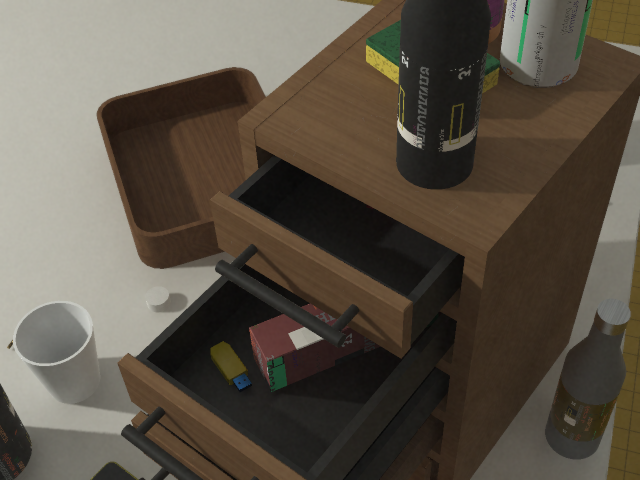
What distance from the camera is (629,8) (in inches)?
110.81

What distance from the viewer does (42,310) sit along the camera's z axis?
106.6cm

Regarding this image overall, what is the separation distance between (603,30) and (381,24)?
2.09 m

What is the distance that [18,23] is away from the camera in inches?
62.21

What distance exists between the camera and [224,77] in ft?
4.54

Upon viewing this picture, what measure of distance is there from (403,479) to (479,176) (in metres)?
0.33

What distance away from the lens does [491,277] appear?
71.1 centimetres

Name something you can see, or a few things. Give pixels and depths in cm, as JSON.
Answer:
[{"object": "plug", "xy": [230, 366], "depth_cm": 79.5}, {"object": "bin", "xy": [178, 159], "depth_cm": 134.8}]

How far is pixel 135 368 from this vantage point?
2.426ft

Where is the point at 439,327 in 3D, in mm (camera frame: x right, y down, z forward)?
(97, 71, 767)

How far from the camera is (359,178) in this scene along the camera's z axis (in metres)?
0.73

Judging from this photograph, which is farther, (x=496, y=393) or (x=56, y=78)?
(x=56, y=78)

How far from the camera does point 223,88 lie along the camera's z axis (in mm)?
1399

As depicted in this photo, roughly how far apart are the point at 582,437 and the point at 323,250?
1.443ft

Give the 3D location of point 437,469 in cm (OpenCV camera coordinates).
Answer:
(12.4, 24.2, 99.4)

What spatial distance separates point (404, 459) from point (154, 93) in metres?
0.72

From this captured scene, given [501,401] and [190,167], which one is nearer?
[501,401]

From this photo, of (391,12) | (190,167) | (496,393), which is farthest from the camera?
(190,167)
